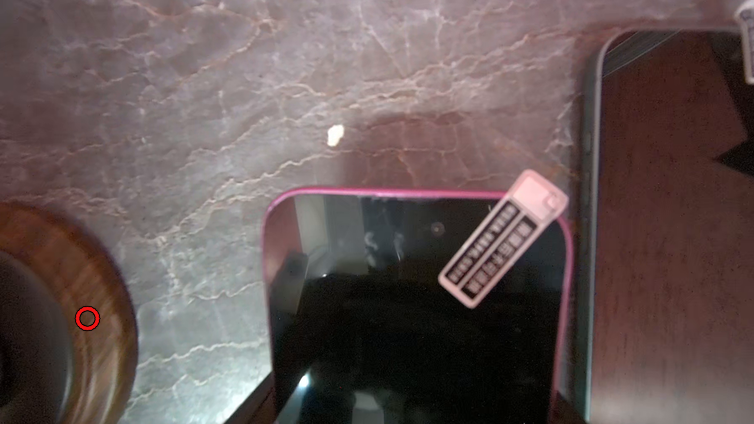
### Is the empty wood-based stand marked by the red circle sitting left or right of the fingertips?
left

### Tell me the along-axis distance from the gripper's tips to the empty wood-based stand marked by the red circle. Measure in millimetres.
7 millimetres

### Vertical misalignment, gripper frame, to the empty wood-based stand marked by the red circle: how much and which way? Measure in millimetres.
19 millimetres up

